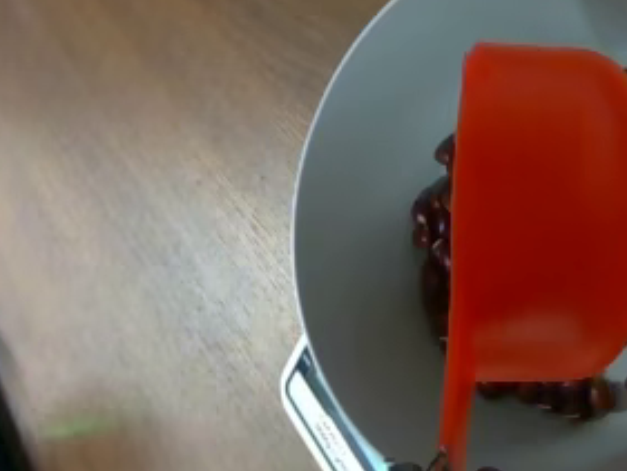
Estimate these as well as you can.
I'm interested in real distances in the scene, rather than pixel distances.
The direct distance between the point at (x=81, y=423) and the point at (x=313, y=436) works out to 8 in.
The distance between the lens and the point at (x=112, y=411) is 17 in.
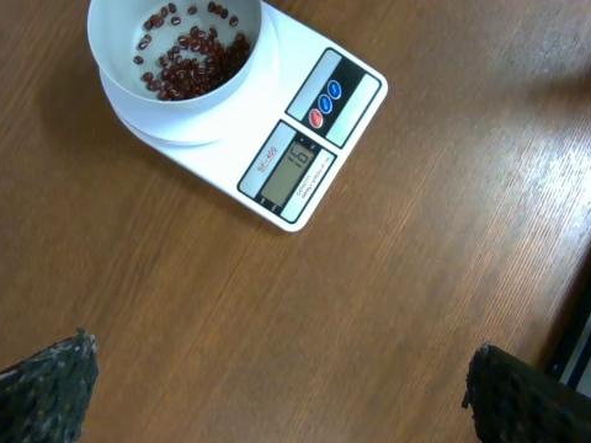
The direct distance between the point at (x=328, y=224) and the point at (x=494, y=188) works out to 6 in.
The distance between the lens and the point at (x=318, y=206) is 13 in.
